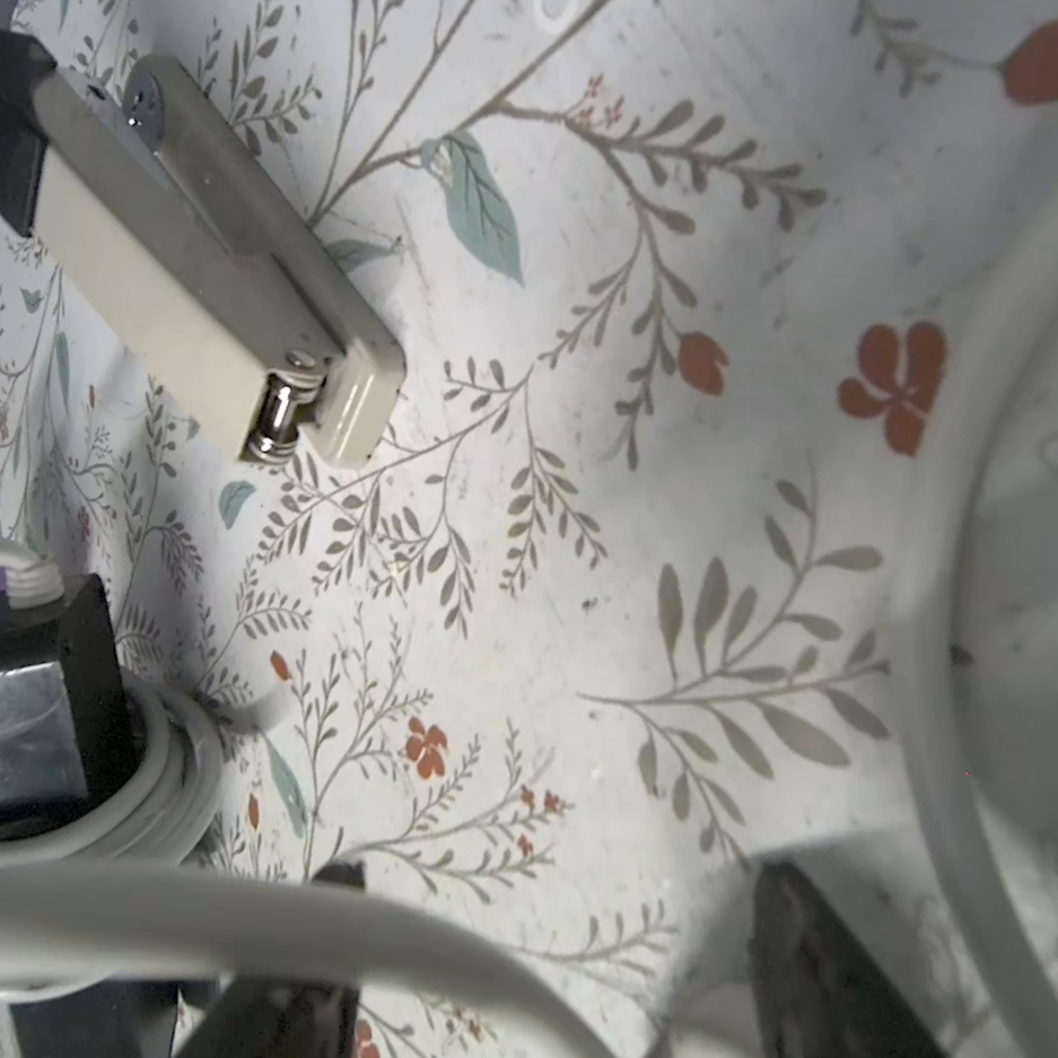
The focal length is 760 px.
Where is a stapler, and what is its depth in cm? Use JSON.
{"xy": [122, 178], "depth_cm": 17.1}
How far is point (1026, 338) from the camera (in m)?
0.093
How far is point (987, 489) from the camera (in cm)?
9.8
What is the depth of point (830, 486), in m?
0.111
